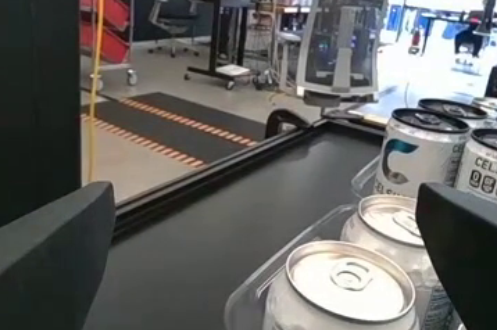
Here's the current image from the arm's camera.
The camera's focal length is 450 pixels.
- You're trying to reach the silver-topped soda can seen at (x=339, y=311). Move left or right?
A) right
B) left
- A) right
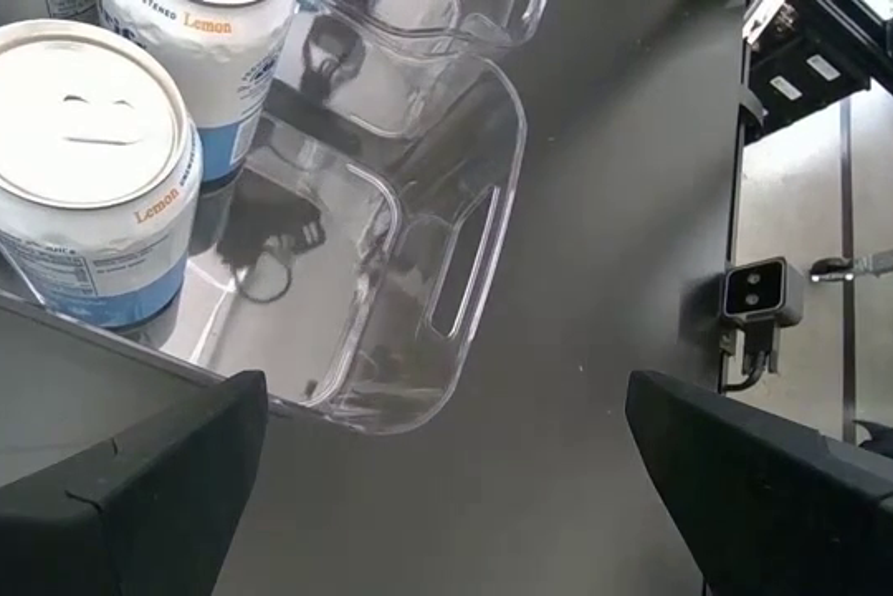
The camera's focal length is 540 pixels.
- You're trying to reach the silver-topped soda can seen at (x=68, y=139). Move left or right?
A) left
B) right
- A) left
